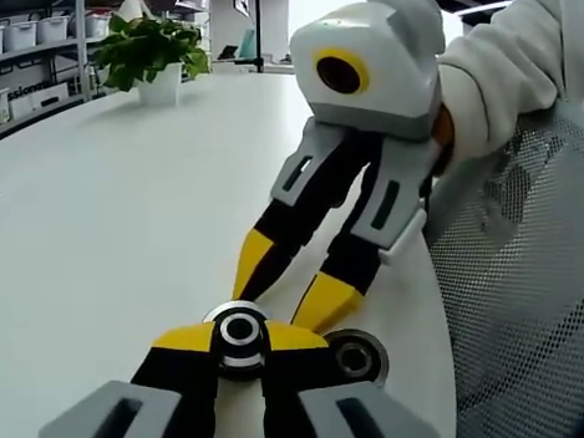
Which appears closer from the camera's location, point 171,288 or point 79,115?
point 171,288

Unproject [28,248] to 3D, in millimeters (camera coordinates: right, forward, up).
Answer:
(-251, 156, -34)

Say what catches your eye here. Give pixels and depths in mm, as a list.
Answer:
- small metal wheel (239,327): 128 mm

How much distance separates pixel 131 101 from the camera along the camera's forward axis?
2.539 feet

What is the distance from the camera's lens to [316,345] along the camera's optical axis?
9.1cm

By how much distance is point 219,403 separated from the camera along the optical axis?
10.6cm

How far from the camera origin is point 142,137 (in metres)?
0.418

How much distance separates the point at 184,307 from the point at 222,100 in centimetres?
72.2

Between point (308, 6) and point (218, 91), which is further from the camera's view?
point (308, 6)

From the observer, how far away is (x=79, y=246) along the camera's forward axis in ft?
0.575

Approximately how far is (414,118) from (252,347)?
14.0 cm

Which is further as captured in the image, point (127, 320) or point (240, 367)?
point (127, 320)

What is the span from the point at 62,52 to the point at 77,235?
2923 millimetres

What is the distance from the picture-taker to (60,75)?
154.7 cm

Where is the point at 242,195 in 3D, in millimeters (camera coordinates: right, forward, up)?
(-52, 270, 24)

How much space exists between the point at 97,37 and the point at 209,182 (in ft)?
8.848

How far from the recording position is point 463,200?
235 mm

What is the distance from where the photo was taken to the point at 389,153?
5.37 inches
